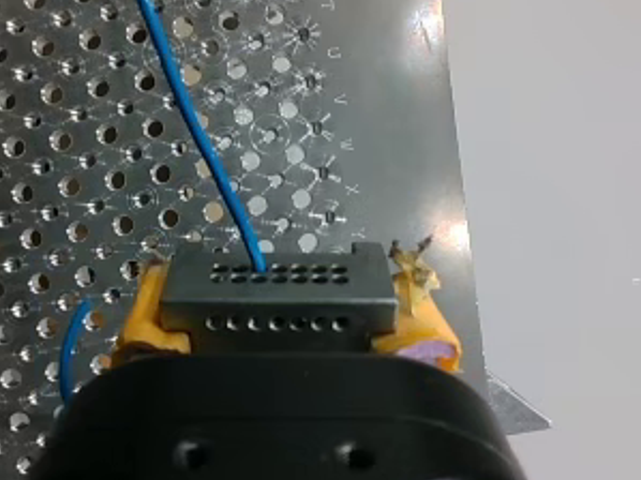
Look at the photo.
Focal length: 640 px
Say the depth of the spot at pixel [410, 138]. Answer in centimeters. 30.1 centimeters
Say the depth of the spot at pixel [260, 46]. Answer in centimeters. 29.3 centimeters
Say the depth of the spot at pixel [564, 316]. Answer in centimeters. 31.9 centimeters
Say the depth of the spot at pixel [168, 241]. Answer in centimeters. 29.0 centimeters
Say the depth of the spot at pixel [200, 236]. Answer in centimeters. 29.2 centimeters
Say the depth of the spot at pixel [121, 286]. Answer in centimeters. 28.8 centimeters
